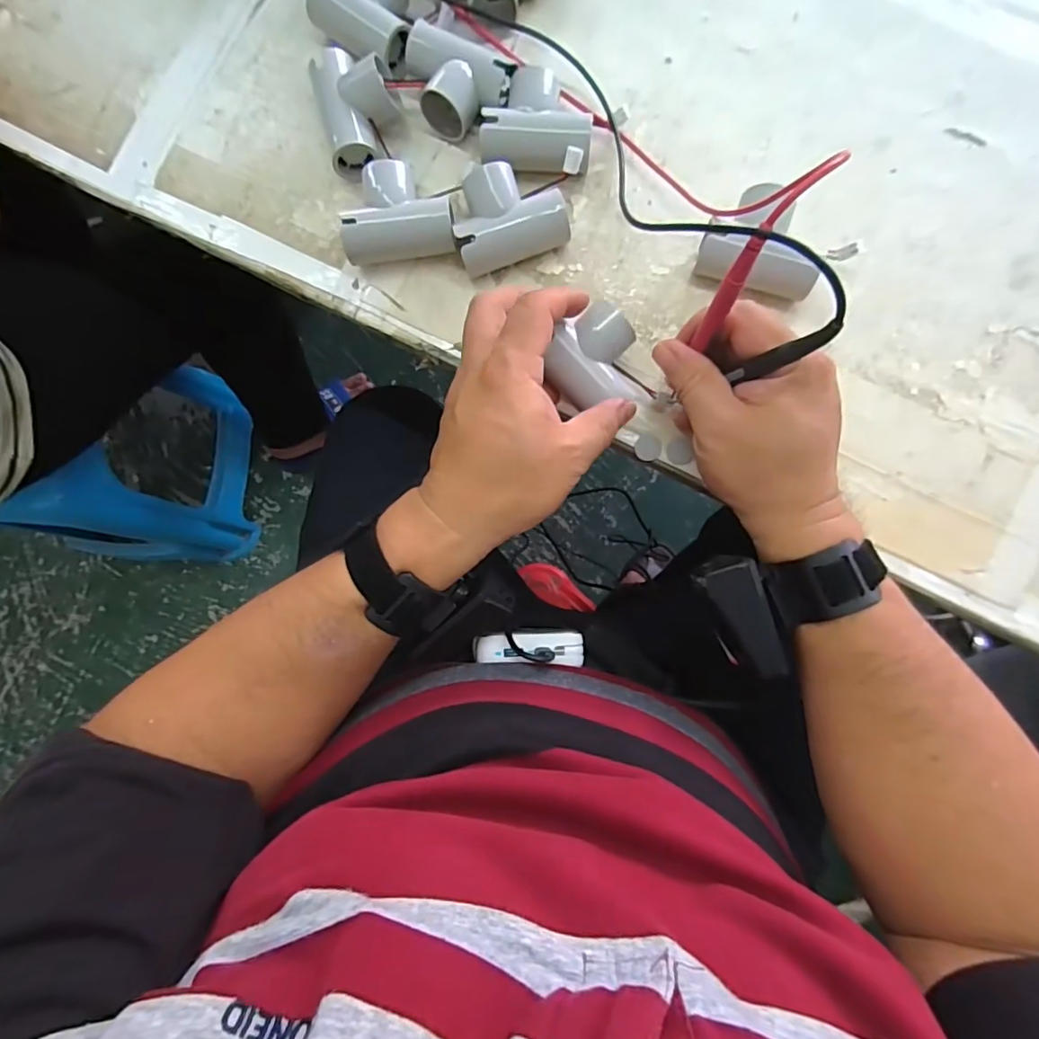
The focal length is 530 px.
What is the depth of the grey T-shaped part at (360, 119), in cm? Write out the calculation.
Edges: (324, 48), (356, 175)
Real span ≈ 9.1 cm
Span in the image = sqrt((356 - 324)^2 + (175 - 48)^2) = 131 px
Distance from the camera = focal length * real span / span in the image = 530 * 9.1 / 131 = 36.8 cm
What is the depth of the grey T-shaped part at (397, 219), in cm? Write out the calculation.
Edges: (339, 216), (452, 216)
Real span ≈ 7.8 cm
Span in the image = 452 - 339 = 113 px
Distance from the camera = focal length * real span / span in the image = 530 * 7.8 / 113 = 36.6 cm
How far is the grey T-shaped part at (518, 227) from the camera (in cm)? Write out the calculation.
Edges: (452, 227), (570, 227)
Real span ≈ 7.9 cm
Span in the image = 570 - 452 = 118 px
Distance from the camera = focal length * real span / span in the image = 530 * 7.9 / 118 = 35.5 cm
